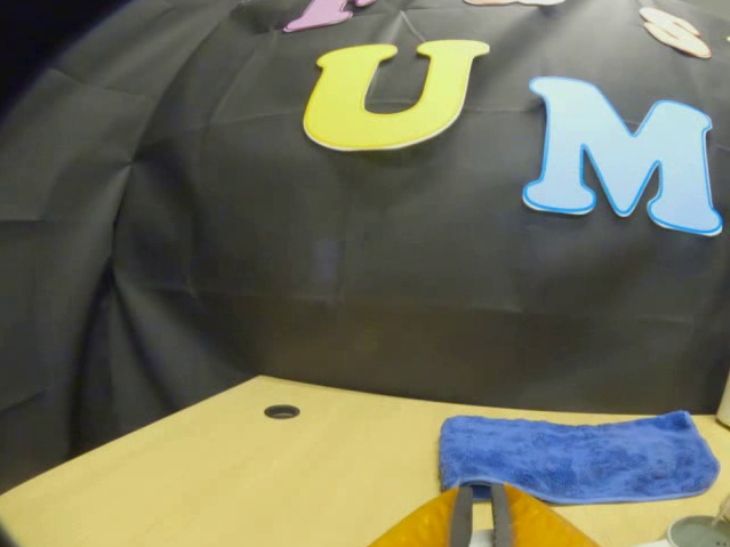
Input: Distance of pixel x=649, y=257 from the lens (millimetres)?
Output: The z-distance from the camera to pixel x=649, y=257 is 512 millimetres.
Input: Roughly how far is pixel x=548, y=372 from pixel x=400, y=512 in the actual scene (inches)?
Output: Pixel x=400, y=512 lies at a distance from pixel x=548, y=372 of about 16.4 inches.
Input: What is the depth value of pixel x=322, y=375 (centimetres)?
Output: The depth of pixel x=322, y=375 is 72.1 centimetres.
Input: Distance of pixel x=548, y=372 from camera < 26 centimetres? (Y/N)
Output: N
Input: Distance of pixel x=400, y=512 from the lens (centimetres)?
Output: Pixel x=400, y=512 is at a depth of 29.6 centimetres.
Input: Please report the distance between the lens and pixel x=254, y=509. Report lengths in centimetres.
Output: The camera sees pixel x=254, y=509 at a depth of 28.8 centimetres.
